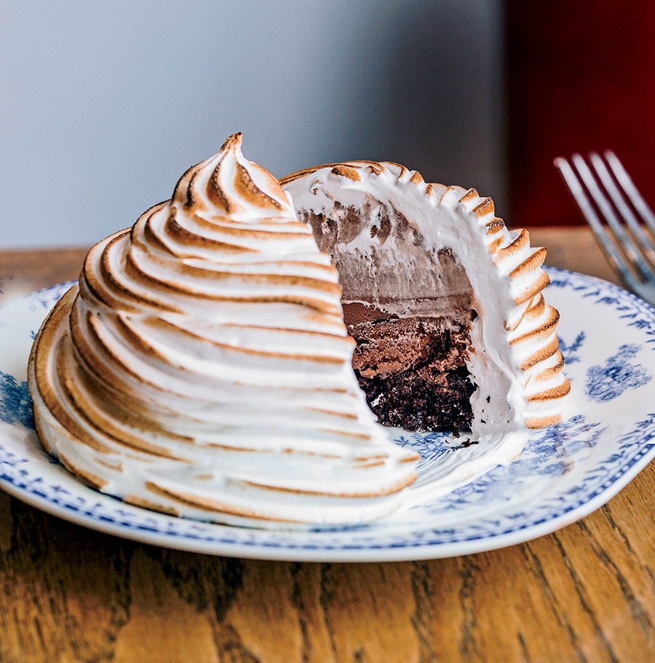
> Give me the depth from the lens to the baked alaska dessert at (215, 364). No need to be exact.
~440 mm
